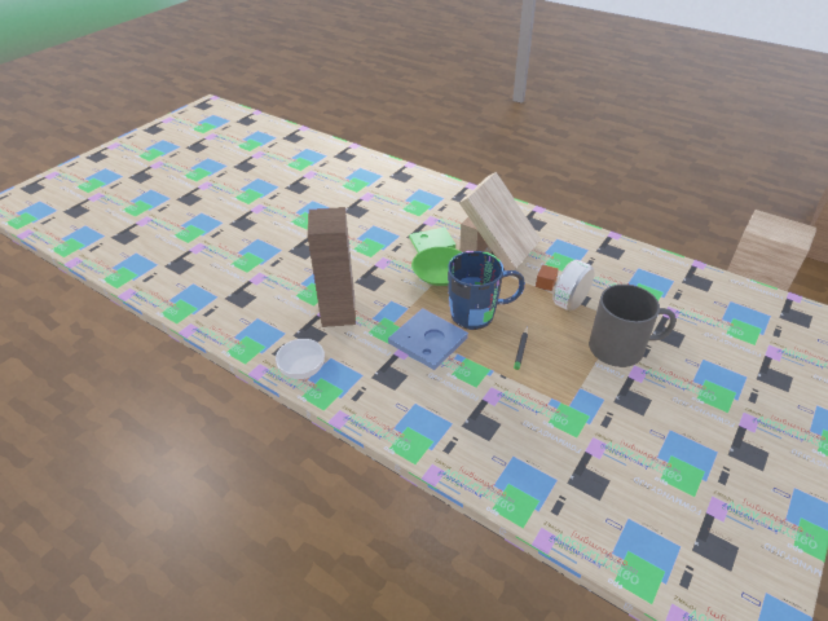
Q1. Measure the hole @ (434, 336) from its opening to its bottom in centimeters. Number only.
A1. 0.6

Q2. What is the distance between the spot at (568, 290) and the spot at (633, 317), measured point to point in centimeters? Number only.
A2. 11.3

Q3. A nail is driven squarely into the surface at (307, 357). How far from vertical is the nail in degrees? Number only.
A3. 0

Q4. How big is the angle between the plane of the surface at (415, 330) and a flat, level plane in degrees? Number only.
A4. 0

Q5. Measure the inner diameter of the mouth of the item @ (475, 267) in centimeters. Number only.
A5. 8.5

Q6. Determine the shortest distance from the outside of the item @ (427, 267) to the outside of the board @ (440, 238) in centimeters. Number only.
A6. 2.1

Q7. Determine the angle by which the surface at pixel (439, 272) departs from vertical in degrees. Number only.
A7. 90

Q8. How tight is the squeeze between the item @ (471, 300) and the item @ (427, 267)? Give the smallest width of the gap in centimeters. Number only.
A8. 2.5

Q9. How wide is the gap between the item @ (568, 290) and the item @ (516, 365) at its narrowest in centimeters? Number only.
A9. 6.5

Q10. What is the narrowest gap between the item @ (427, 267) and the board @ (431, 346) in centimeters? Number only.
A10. 5.6

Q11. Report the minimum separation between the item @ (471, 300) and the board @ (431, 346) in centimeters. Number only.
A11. 1.2

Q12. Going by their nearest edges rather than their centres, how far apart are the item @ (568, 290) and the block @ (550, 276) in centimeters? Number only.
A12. 2.4

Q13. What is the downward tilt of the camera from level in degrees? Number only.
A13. 43

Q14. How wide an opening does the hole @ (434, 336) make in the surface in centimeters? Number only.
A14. 3.4

